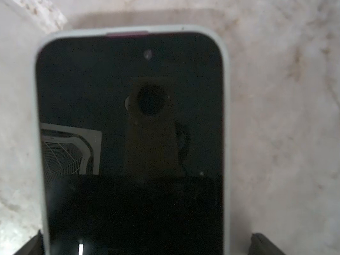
Give the depth of the black-screened phone seen at x=132, y=132 relative to the camera. Reply in plain English. -> The estimated depth of the black-screened phone seen at x=132, y=132 from the camera is 83 millimetres.
Exercise: find the lateral displacement from the fingertips to the black-screened phone seen at x=132, y=132. Reply in plain English. -> The horizontal offset in the image from the tool tip to the black-screened phone seen at x=132, y=132 is 5 millimetres to the left.
I'd like to know the vertical offset, gripper frame, from my fingers' line to the black-screened phone seen at x=132, y=132. Reply in plain English. -> In the wrist camera image, the vertical offset of the black-screened phone seen at x=132, y=132 from the gripper's pointing line is 47 millimetres up.
